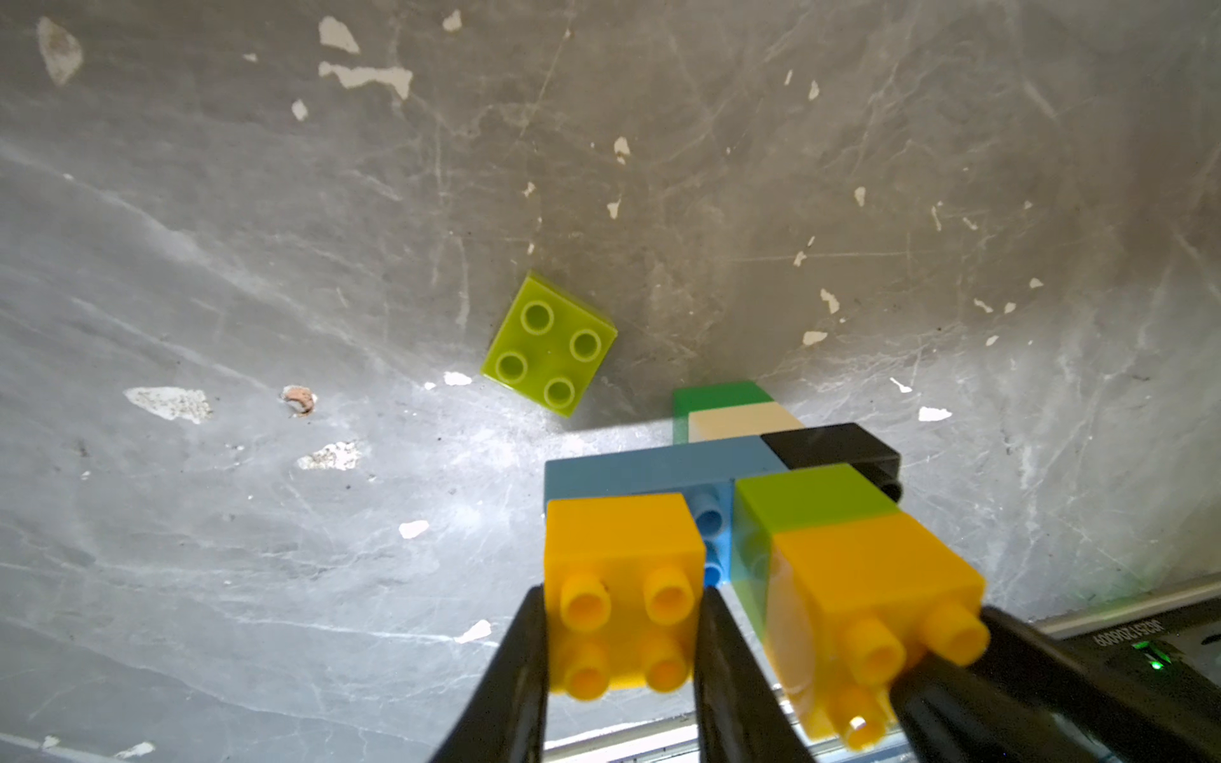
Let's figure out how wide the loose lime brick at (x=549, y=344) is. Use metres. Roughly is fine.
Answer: 0.03
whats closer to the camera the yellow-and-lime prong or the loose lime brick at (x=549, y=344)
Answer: yellow-and-lime prong
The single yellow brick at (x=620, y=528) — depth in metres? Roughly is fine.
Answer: 0.09
